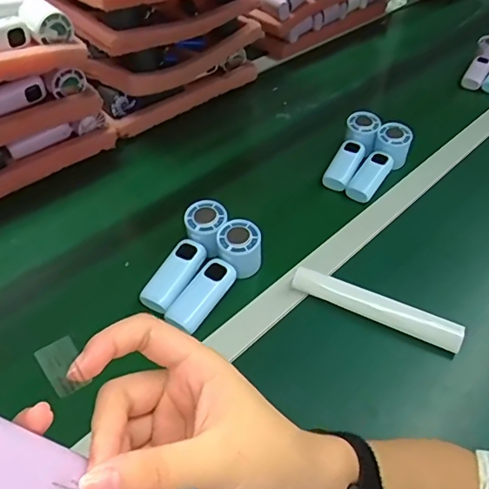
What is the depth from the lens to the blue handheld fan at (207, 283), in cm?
58.7
